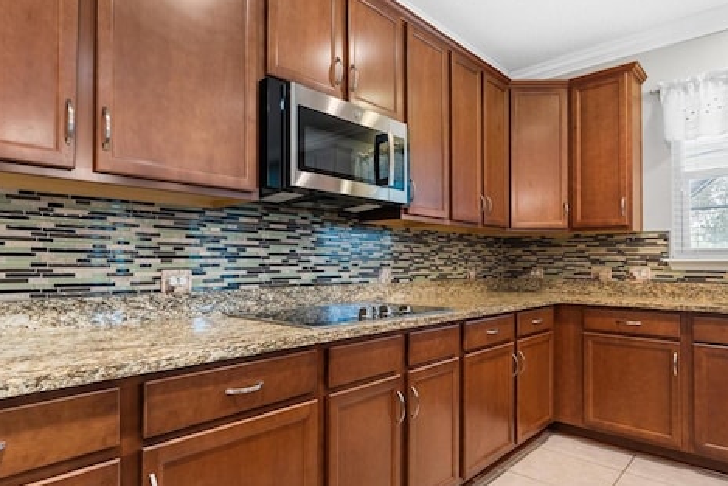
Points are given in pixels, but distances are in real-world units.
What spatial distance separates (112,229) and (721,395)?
2.95 m

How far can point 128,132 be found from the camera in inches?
52.0

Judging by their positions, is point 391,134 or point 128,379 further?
point 391,134

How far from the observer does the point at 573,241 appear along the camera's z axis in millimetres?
3598

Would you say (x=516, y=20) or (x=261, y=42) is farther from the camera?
(x=516, y=20)

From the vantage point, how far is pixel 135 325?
5.08 feet

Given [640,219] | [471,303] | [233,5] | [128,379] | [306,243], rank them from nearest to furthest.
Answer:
1. [128,379]
2. [233,5]
3. [306,243]
4. [471,303]
5. [640,219]

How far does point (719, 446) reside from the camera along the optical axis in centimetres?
258

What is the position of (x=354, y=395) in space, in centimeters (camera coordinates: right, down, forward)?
(-4, 51, 160)

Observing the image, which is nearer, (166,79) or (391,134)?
(166,79)

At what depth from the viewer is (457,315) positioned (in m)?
2.09

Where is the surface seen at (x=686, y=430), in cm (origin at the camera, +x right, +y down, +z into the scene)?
(167, 98, 267)

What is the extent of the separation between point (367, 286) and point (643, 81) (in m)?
2.29

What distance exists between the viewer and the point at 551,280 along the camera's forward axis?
3.68m

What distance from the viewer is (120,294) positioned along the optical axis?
1563 millimetres

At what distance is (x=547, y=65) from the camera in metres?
3.63

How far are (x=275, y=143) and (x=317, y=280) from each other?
0.85 meters

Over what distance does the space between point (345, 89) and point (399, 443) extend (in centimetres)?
146

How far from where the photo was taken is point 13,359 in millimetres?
981

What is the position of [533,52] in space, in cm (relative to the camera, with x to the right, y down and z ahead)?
(115, -131, 343)

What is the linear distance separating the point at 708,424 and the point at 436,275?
1.57 meters

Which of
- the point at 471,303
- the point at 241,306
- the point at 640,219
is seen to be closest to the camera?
the point at 241,306

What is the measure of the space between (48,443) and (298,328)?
0.75m
